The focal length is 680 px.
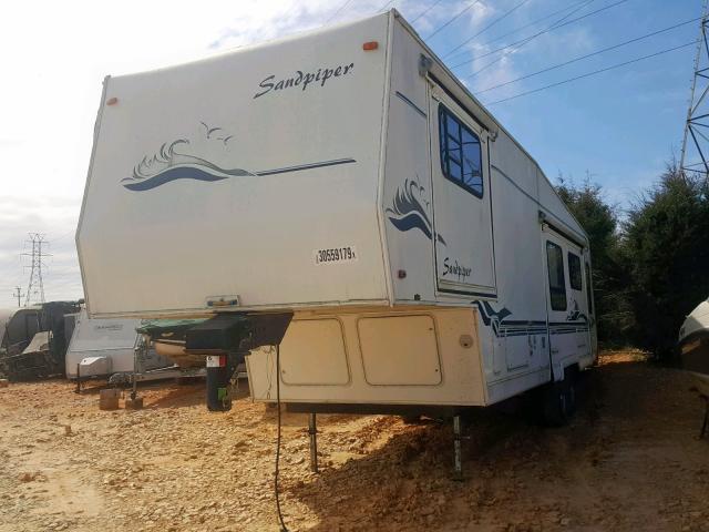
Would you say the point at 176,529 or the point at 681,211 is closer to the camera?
the point at 176,529

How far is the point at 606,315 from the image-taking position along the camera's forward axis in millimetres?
13828

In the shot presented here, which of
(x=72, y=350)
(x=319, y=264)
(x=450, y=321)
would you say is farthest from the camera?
(x=72, y=350)

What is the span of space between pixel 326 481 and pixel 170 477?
5.95 ft

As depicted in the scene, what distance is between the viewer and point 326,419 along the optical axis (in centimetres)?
958

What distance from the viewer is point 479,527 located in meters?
5.02

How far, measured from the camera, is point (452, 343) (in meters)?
5.51

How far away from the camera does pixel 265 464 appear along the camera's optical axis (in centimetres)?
728

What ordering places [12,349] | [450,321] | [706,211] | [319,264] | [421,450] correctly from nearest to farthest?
[319,264], [450,321], [421,450], [706,211], [12,349]

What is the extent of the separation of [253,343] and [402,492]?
208 cm

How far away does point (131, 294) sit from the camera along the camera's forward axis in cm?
506

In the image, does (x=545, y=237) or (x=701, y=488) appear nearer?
(x=701, y=488)

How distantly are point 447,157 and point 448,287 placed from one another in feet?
3.43

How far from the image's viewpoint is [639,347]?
1324 cm

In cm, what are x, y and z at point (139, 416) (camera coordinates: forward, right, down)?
(1153, -367, 256)

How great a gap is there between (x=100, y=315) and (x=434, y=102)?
304 centimetres

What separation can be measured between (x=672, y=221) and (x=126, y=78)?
35.6ft

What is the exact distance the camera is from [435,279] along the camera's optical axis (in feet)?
15.8

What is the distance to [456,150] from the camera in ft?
18.2

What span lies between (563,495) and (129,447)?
5.77 metres

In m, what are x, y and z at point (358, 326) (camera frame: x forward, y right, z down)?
(5.79, 0.03, 0.52)

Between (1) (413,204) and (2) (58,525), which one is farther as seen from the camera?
(2) (58,525)

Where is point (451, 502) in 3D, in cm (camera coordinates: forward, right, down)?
(554, 79, 193)
